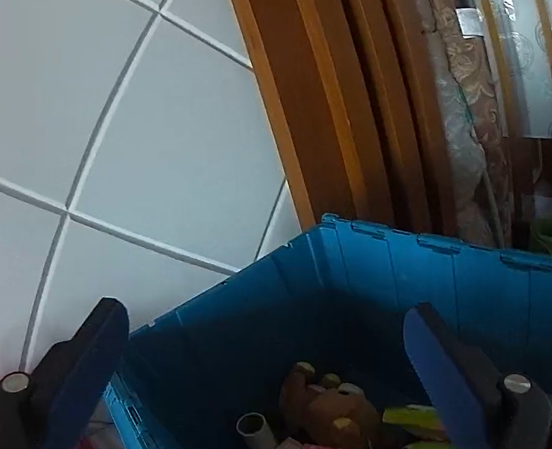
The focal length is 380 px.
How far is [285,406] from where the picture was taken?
1.773 feet

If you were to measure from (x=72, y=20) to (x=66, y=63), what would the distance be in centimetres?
8.2

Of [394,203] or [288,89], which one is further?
[394,203]

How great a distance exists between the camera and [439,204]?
0.966 meters

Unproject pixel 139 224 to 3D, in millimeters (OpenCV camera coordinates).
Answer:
(-252, 2, 676)

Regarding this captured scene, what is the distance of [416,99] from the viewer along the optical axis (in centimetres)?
86.4

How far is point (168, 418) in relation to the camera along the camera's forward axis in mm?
466

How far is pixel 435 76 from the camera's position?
0.937 metres

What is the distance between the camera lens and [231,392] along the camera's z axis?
53.1 cm

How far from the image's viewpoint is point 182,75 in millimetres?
673

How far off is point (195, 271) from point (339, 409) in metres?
0.413

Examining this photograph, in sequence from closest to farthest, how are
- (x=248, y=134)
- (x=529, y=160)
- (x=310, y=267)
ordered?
1. (x=310, y=267)
2. (x=248, y=134)
3. (x=529, y=160)

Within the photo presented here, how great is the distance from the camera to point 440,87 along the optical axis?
949 mm

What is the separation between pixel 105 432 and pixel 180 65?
0.750m

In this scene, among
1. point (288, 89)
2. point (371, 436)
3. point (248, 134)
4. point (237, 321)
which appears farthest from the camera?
point (248, 134)

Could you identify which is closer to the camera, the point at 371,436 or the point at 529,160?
the point at 371,436

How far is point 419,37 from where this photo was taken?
2.778 ft

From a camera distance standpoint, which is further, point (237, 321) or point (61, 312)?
point (61, 312)

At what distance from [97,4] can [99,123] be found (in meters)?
0.226

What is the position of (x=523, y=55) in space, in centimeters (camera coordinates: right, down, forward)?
(86.1, -56.2, 101.8)

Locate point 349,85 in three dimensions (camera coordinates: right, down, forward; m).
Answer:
(0.150, -0.278, 0.723)

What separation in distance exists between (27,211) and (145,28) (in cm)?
39.6

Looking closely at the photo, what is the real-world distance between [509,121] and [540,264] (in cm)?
104.0
